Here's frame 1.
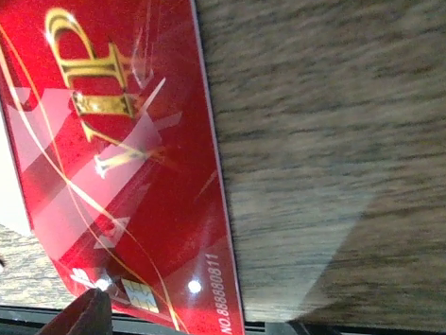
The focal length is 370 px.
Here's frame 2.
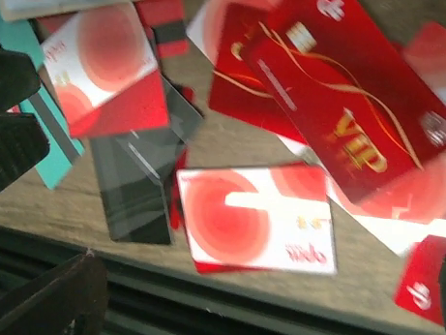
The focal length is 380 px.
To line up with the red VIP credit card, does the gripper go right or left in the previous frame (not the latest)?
Left.

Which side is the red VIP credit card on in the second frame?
Right.

